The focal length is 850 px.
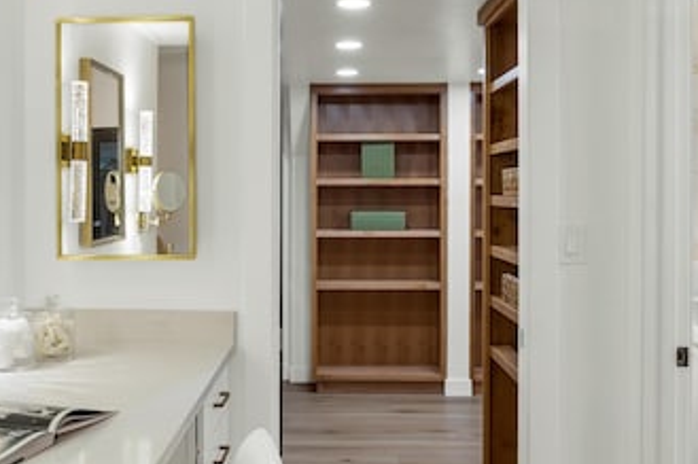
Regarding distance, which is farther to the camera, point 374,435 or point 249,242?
point 374,435

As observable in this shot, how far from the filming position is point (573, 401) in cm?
276

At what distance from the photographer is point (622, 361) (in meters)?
2.74

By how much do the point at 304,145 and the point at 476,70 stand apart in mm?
1451

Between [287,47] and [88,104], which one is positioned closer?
[88,104]

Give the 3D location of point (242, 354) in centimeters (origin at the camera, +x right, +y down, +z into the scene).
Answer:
(-34, 39, 272)

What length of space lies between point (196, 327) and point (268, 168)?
56 centimetres

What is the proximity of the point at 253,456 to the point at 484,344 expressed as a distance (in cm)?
231

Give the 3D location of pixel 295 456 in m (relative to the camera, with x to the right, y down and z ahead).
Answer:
(-0.30, 1.24, 4.74)

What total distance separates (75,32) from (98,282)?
2.67ft

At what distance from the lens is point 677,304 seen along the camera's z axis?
8.49ft

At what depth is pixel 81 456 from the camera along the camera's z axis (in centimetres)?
157

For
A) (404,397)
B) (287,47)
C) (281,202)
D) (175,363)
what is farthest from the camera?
(404,397)

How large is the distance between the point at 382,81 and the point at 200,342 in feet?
12.8

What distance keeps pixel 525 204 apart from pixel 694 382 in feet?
3.68

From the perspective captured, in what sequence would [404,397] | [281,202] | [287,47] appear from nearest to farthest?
[281,202]
[287,47]
[404,397]

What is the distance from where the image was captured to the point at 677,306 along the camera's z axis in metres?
2.59

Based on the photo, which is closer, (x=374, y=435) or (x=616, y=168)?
(x=616, y=168)

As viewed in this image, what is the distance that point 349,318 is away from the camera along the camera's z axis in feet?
21.6

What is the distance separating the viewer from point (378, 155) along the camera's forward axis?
21.1ft

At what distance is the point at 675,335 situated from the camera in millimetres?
2591

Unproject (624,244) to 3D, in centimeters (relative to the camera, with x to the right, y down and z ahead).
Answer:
(86, 4, 273)

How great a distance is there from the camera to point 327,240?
6593 millimetres
